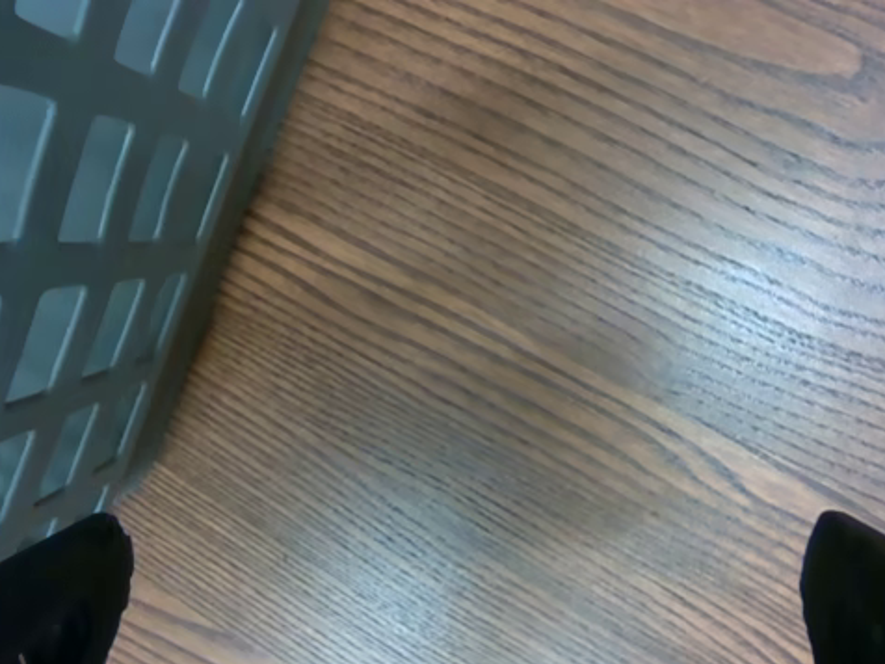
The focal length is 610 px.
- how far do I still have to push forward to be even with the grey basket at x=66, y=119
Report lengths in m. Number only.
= 0.058
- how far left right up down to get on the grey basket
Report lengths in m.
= 0.078 to the left, 0.058 up
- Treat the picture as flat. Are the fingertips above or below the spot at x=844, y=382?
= below
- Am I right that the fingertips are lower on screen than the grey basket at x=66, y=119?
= yes
